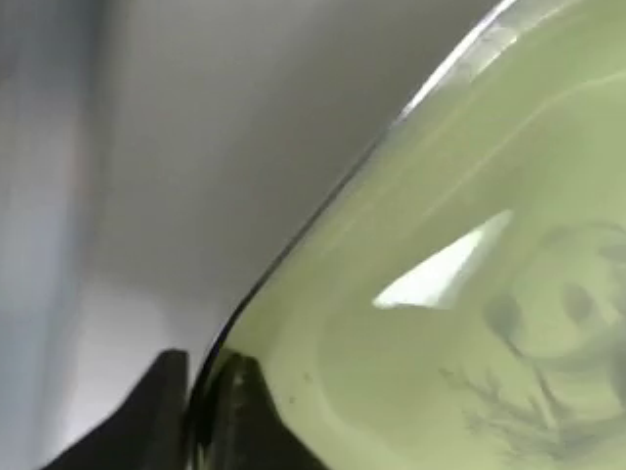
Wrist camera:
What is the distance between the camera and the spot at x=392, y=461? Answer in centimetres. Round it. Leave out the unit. 18
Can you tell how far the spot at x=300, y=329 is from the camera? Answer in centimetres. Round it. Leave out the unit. 16
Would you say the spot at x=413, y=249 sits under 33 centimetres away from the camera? yes
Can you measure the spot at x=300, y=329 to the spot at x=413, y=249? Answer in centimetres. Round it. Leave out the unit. 3
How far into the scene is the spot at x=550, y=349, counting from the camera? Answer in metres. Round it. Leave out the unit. 0.17
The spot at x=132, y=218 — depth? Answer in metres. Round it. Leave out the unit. 0.16
